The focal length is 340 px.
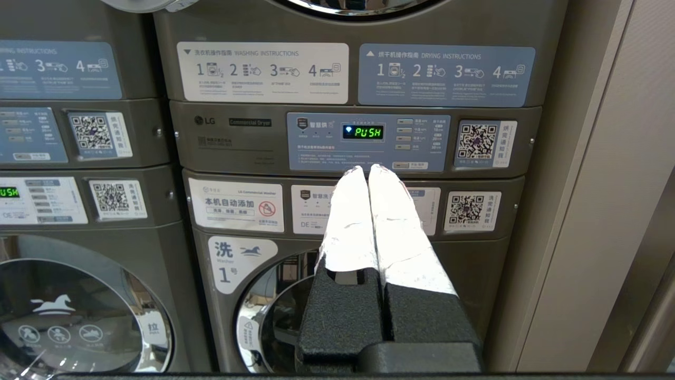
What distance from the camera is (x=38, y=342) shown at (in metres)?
0.86

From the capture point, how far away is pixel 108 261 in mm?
766

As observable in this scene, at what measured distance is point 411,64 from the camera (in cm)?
55.1

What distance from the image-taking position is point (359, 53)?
547mm

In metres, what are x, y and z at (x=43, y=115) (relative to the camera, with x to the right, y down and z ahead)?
(-0.530, -0.134, 0.624)

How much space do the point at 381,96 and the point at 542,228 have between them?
436 mm

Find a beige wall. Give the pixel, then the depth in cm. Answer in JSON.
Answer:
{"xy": [606, 185], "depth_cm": 62.4}

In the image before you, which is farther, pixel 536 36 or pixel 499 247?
pixel 499 247

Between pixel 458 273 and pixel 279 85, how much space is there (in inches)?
20.74

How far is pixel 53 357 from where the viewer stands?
2.901ft

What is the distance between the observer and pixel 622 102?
56.3cm

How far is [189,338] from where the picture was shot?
875mm

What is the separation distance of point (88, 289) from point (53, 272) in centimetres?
8.3

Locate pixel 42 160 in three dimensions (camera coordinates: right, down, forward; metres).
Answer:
(-0.559, -0.055, 0.656)

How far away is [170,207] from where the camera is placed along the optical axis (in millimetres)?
736

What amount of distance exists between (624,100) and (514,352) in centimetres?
59.4

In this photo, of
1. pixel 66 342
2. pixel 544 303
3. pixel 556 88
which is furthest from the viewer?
pixel 66 342

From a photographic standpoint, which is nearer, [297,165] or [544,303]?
[297,165]
